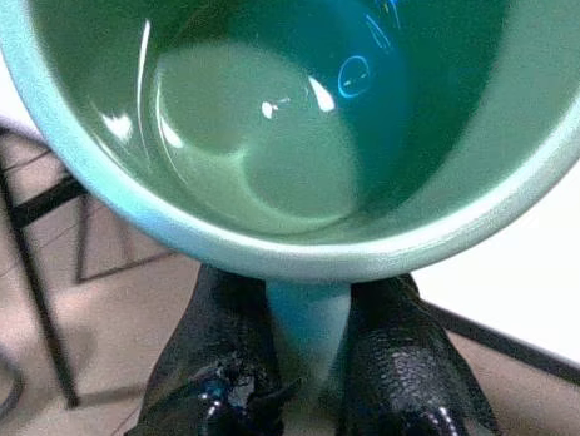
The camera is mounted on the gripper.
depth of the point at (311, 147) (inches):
4.2
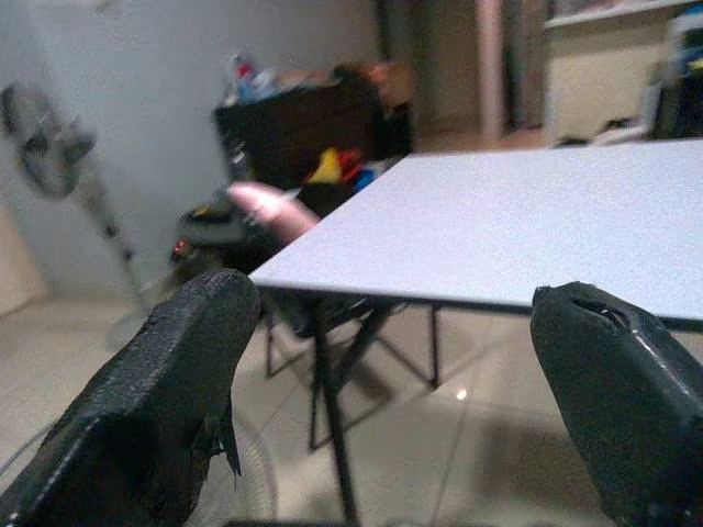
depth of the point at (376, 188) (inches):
35.0
